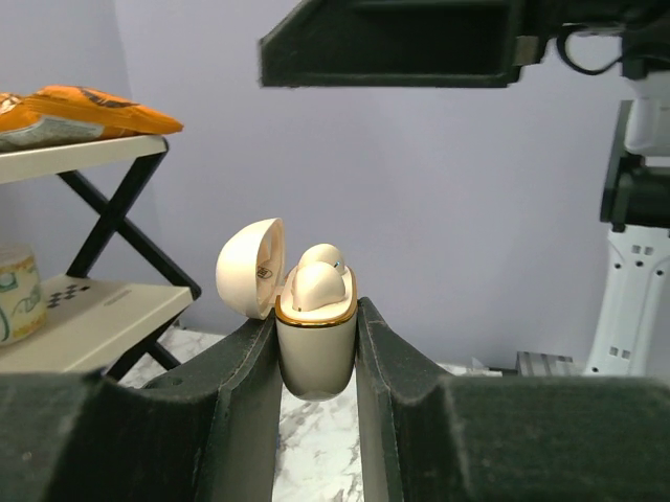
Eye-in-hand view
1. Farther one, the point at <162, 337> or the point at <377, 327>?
The point at <162, 337> is more distant.
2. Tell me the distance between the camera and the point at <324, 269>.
I'd say 11.5 cm.
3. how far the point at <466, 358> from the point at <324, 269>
My estimate is 74.4 cm.
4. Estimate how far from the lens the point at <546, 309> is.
I'd say 71.3 cm.
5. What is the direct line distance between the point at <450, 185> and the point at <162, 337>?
Around 66.7 cm, point to point.
